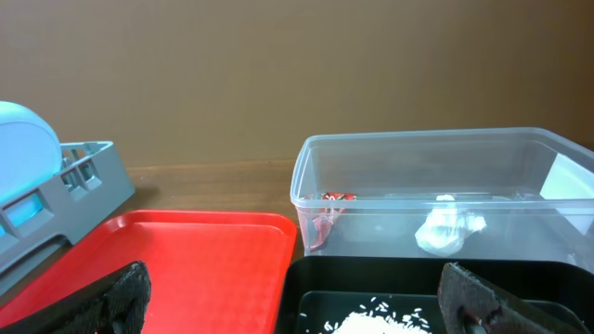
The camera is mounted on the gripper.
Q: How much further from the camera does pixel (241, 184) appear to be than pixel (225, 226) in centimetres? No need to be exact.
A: 12
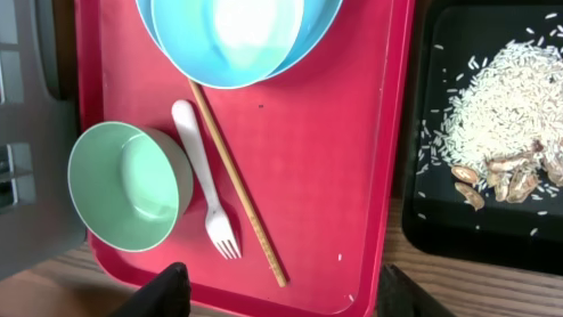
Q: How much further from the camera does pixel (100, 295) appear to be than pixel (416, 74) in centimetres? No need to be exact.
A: 16
